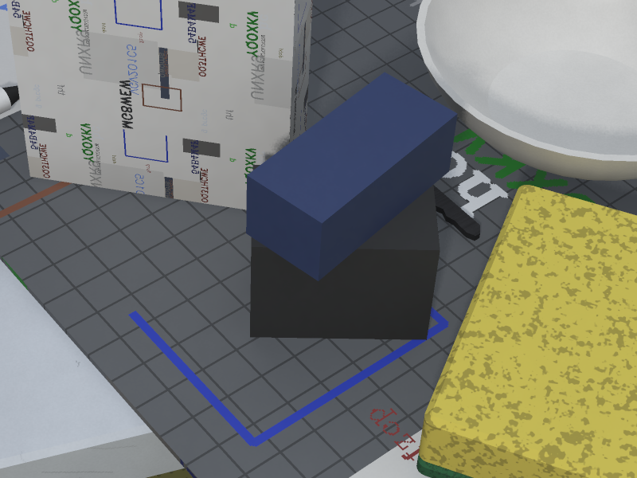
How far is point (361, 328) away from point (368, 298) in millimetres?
15

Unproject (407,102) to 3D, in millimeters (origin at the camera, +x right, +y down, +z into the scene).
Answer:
(28, -43, 462)

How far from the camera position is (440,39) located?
554mm

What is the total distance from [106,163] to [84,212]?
1.9 centimetres

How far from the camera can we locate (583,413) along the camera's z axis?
16.94 inches

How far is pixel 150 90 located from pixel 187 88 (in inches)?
0.52

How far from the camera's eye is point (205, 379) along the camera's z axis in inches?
18.43

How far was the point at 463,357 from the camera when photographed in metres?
0.443

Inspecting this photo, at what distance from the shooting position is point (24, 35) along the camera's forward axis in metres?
0.480

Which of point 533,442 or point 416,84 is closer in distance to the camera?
point 533,442

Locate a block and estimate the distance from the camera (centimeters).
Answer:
(349, 174), 43.8 centimeters

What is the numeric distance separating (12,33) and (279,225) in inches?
4.57

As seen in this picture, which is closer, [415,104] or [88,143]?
[415,104]

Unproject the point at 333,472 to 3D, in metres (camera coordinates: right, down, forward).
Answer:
(0.004, 0.071, 0.446)

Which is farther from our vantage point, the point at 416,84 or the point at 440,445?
the point at 416,84

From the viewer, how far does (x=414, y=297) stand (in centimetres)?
46.8

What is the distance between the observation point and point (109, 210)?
51.8 centimetres

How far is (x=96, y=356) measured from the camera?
473mm
